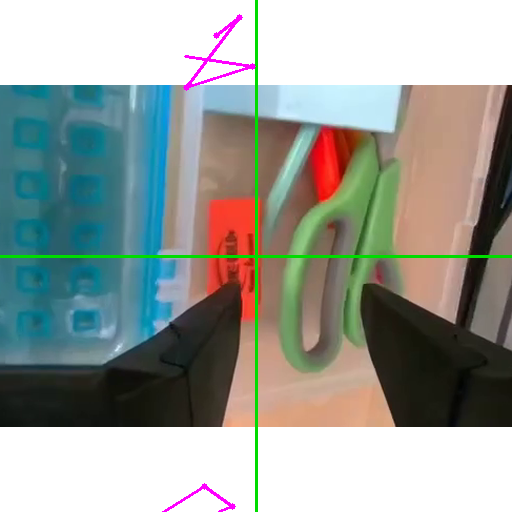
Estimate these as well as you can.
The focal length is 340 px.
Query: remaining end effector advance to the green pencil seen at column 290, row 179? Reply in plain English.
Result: 4.5 cm or so.
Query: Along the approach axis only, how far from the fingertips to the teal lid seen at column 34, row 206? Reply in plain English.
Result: About 2.0 cm, forward only.
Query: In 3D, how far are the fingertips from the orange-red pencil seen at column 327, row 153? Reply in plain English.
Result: 6.8 cm, roughly.
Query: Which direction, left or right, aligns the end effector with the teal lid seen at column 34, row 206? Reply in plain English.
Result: Left, judging by the image.
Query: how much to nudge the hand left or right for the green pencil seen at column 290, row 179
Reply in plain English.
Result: It's 0.5 cm to the left.
